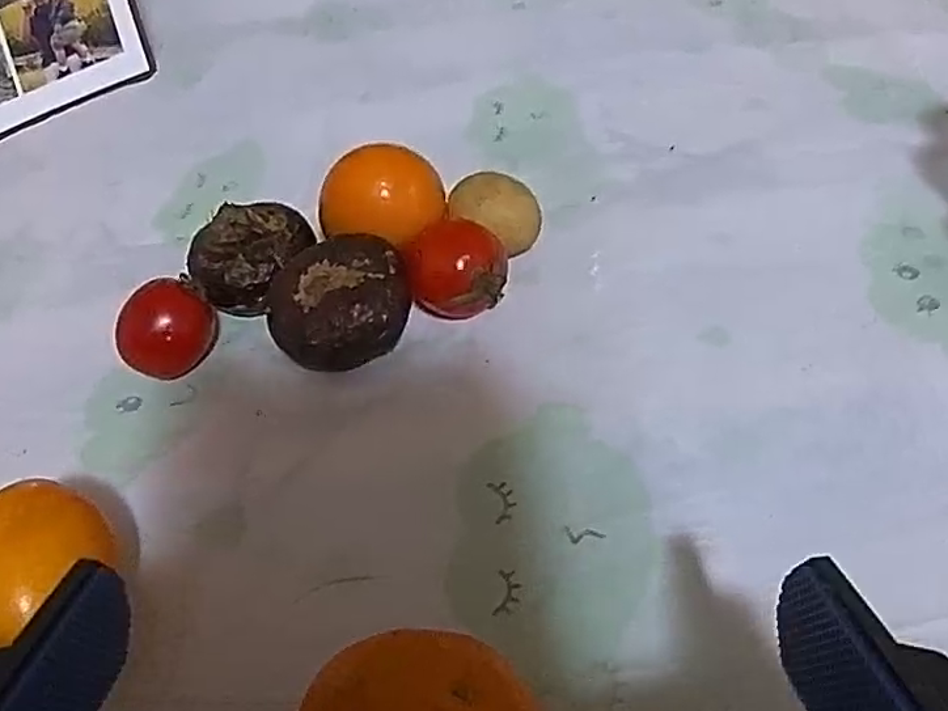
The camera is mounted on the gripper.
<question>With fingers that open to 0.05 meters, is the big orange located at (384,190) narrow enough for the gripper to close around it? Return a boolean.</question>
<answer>True</answer>
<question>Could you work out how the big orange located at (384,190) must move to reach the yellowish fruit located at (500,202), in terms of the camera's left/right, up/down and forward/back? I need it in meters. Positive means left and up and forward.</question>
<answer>(-0.033, -0.002, 0.008)</answer>
